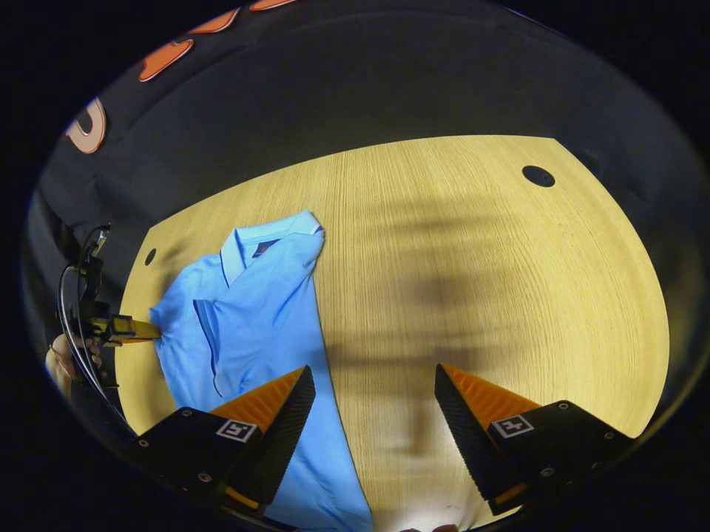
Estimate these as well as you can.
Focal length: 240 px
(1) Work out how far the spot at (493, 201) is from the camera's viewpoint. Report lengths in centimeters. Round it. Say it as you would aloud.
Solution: Twenty-six centimetres.
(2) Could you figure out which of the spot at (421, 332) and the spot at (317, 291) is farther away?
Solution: The spot at (317, 291).
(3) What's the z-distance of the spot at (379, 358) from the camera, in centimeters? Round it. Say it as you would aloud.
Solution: Twenty-one centimetres.
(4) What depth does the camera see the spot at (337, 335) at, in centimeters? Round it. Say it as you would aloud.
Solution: Twenty-three centimetres.
